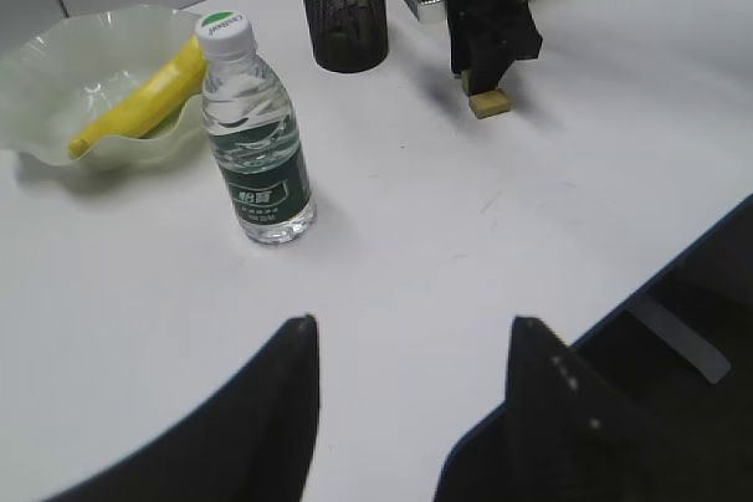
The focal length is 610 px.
Which way, right or left, should the yellow eraser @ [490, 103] be pushed, as seen from the camera, to bring it to the middle of the picture?
Answer: Left
Suppose a robot drags the yellow eraser a little to the left. Relative to the image, is that away from the centre or toward the centre?
Answer: Toward the centre
